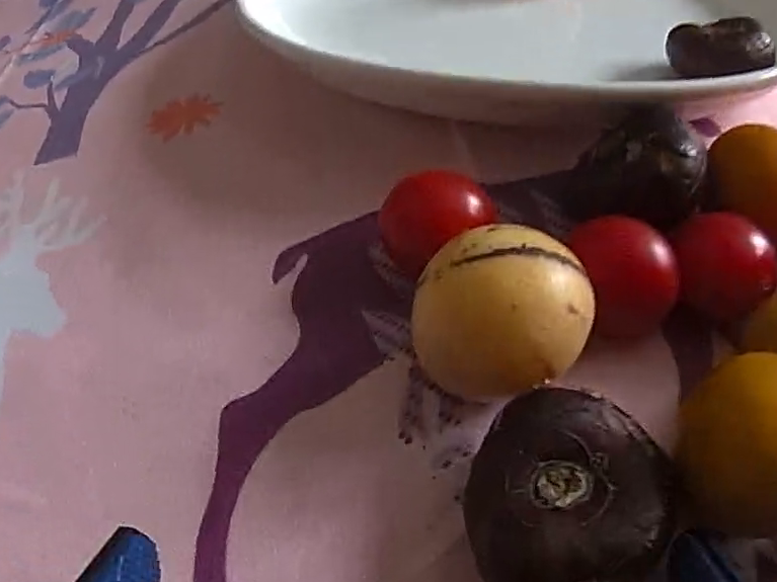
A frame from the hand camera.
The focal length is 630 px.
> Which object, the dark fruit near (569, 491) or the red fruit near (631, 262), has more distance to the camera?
the red fruit
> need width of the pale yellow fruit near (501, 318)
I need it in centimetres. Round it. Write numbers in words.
four centimetres
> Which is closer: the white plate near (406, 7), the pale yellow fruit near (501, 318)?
the pale yellow fruit
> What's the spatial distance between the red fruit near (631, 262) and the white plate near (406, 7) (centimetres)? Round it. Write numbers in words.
twenty centimetres
